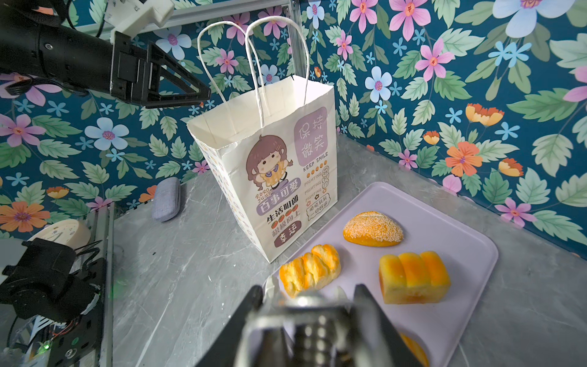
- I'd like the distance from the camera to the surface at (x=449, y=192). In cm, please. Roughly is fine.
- 50 centimetres
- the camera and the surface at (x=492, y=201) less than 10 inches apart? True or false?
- False
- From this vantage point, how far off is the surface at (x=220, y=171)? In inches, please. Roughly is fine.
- 12 inches
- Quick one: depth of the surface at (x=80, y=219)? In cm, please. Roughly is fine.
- 60 centimetres
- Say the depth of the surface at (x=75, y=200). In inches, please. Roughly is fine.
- 23 inches
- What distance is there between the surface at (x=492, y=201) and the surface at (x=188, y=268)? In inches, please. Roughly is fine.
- 27 inches
